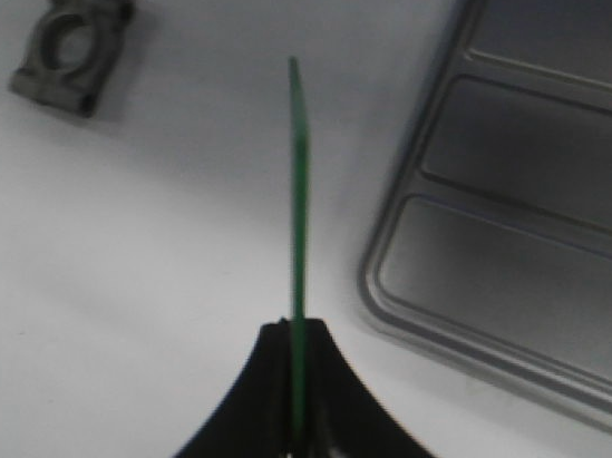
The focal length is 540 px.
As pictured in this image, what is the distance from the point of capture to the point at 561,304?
17.2 cm

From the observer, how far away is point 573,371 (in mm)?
170

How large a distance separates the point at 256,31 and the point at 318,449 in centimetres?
17.1

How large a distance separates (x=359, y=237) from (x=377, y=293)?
0.066 feet

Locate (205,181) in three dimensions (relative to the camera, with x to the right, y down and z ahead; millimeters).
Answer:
(-38, -18, 207)

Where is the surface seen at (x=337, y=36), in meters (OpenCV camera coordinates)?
(0.011, -0.070, 0.199)

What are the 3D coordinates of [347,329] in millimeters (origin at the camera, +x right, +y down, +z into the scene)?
(14, 34, 189)

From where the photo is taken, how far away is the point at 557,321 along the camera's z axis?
0.565ft

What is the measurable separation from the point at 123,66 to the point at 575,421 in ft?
0.673

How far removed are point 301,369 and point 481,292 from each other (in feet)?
0.328

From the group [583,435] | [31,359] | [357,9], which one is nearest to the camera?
[583,435]

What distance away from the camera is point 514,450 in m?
0.174

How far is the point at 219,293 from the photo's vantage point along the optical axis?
0.202 meters

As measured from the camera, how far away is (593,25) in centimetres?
17.6

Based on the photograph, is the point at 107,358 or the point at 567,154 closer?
the point at 567,154

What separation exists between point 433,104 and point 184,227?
101 millimetres

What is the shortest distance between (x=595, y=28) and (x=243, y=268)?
0.141 m

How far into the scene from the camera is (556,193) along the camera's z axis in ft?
0.574

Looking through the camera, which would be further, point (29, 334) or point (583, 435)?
point (29, 334)

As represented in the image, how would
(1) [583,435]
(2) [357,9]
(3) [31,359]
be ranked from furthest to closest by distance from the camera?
(3) [31,359] → (2) [357,9] → (1) [583,435]

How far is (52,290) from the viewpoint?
0.718 ft

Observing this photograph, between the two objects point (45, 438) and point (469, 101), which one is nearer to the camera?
point (469, 101)

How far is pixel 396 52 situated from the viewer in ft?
0.633
